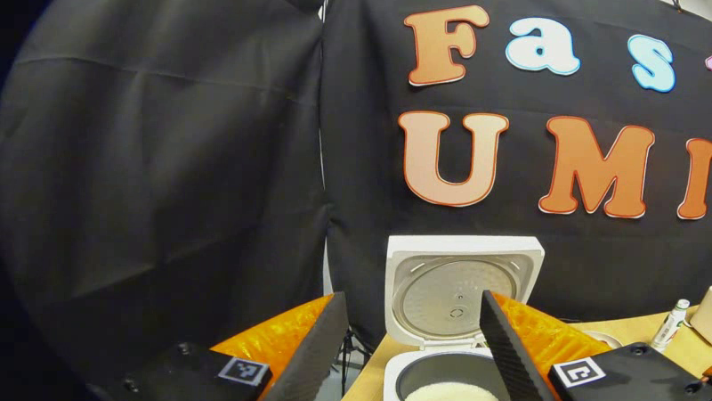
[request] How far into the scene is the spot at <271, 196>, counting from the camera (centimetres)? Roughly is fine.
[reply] 78 centimetres
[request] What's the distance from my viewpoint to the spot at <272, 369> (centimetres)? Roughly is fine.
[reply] 8 centimetres
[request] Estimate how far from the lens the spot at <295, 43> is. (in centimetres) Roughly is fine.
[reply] 77 centimetres
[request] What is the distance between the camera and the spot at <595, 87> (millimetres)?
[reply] 516 millimetres
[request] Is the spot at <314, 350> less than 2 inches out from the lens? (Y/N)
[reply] N
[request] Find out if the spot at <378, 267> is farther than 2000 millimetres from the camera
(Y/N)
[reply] N
